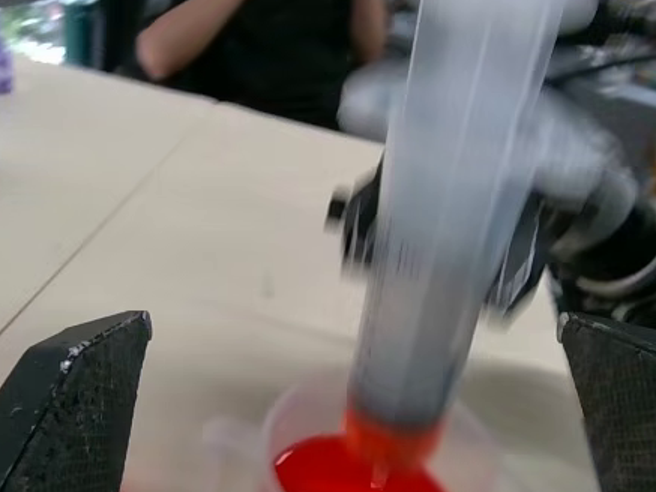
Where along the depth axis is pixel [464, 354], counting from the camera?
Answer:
around 18.6 cm
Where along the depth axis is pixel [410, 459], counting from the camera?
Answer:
around 21.6 cm
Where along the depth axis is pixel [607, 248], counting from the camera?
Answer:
around 34.2 cm
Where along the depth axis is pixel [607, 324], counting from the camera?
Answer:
around 9.2 cm
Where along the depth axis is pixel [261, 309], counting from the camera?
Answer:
around 40.9 cm
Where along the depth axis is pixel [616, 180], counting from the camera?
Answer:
around 32.0 cm
